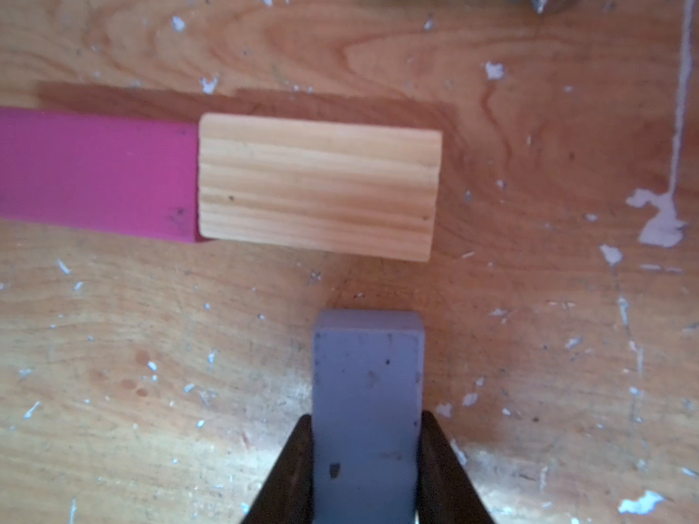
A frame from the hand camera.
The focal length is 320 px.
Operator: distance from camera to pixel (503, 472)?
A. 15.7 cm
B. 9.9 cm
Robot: B
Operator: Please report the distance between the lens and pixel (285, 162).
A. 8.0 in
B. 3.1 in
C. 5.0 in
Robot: B
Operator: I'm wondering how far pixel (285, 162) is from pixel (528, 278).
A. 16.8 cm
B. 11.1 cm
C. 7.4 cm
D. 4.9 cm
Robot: C
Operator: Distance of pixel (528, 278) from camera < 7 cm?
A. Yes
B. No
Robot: B
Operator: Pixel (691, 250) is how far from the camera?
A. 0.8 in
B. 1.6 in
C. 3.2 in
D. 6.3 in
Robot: C
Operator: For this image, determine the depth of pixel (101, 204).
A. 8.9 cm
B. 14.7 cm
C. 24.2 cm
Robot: A
